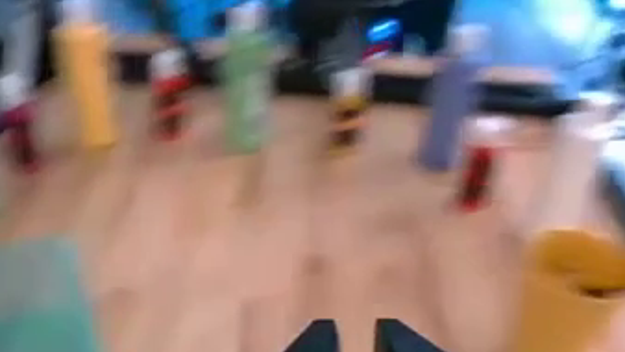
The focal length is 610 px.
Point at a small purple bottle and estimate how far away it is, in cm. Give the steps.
Location: (455, 82)
Edges: (439, 169), (467, 24)
Size in the image = √((467 − 439)² + (169 − 24)²) = 148 px
Real size ≈ 16.6 cm
Depth = focal length × real size / size in the image = 610 × 16.6 / 148 = 68.4 cm
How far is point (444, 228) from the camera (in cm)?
63.0
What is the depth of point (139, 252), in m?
0.561
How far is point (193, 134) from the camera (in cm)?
74.3
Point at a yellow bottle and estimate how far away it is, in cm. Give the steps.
Location: (82, 32)
Edges: (60, 73), (109, 68)
Size in the image = √((109 − 60)² + (73 − 68)²) = 49 px
Real size ≈ 5.3 cm
Depth = focal length × real size / size in the image = 610 × 5.3 / 49 = 66.0 cm
